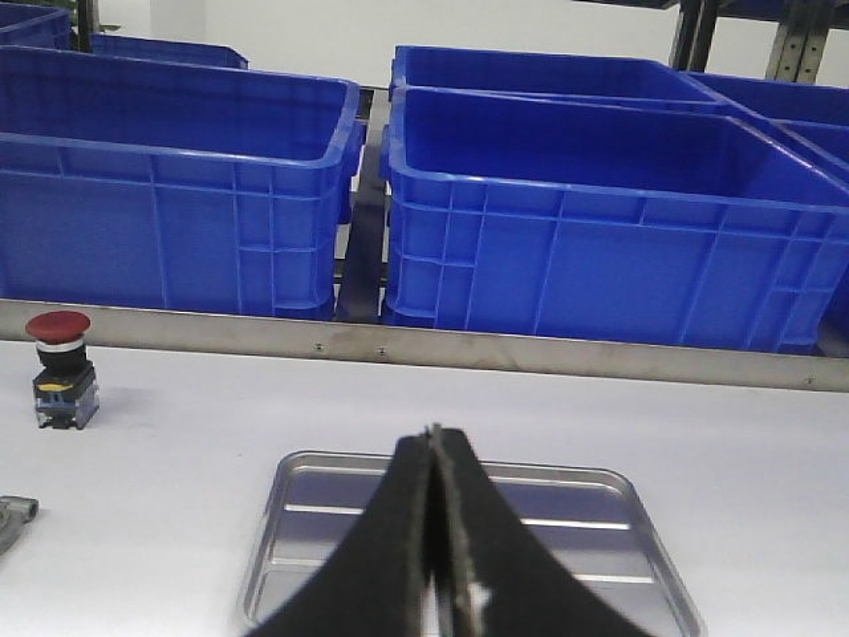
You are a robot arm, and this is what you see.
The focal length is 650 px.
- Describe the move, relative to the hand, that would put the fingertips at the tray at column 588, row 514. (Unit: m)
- Approximately 0.104 m right, 0.208 m down and 0.256 m forward.
